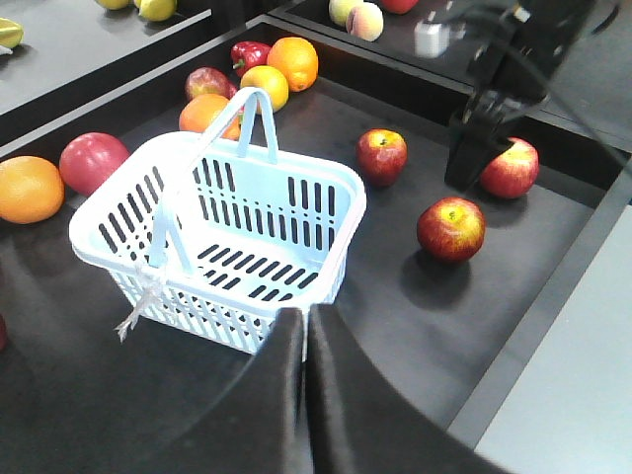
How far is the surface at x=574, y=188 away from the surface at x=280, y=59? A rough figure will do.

Roughly 51 cm in a straight line.

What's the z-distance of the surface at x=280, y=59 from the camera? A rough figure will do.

About 85 cm from the camera.

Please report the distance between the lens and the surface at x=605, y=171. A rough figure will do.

It's roughly 66 cm from the lens.

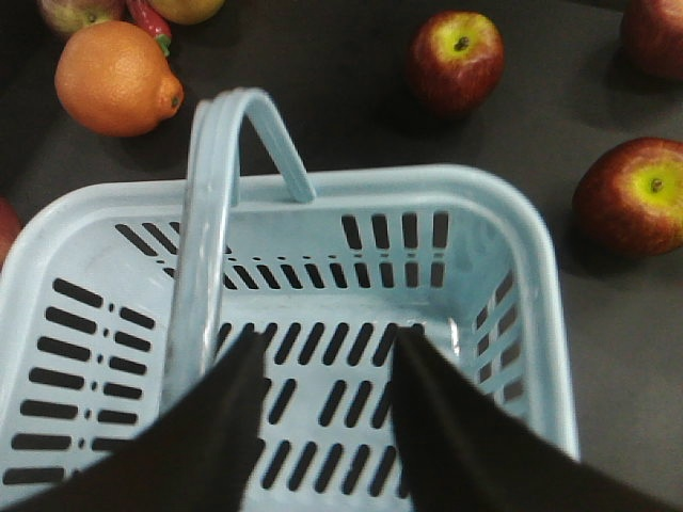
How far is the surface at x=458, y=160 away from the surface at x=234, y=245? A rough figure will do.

Roughly 21 cm in a straight line.

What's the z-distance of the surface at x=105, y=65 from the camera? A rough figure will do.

About 42 cm from the camera.

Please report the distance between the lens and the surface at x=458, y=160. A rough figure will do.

It's roughly 43 cm from the lens.

